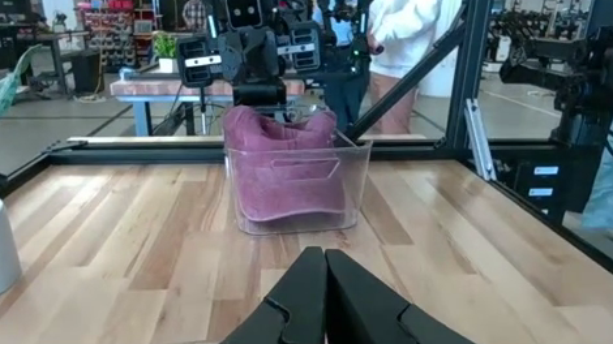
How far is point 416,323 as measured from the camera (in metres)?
0.07

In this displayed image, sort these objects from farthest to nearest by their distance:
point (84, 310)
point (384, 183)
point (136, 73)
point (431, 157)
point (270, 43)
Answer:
point (136, 73) → point (431, 157) → point (384, 183) → point (270, 43) → point (84, 310)

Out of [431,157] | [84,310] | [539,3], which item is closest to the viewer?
[84,310]

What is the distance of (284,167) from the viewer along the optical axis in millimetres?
482

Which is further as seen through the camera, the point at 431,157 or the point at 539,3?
the point at 539,3

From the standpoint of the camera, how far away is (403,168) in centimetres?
74.8

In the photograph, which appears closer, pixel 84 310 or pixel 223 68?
pixel 84 310

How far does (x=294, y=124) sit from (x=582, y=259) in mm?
381

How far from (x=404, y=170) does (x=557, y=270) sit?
0.33 m

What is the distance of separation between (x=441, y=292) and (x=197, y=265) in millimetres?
247

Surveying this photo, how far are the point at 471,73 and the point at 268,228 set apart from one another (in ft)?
1.53

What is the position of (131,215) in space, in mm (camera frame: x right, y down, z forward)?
(-231, 58, 545)

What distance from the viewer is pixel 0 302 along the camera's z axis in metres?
0.37

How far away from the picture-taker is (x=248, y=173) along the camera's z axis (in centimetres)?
49.0

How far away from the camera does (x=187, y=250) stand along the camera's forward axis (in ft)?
1.52

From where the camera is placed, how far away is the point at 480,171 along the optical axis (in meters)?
0.72

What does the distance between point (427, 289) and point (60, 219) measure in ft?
1.49

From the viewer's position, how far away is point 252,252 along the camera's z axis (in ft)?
1.53

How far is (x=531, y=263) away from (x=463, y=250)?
0.228 ft

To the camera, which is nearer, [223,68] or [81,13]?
[223,68]

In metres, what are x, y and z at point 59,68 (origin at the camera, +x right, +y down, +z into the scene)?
(-2.515, -1.053, 4.254)

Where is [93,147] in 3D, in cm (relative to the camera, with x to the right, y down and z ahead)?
(-40.4, -4.5, 78.7)

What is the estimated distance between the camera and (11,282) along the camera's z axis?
0.39m
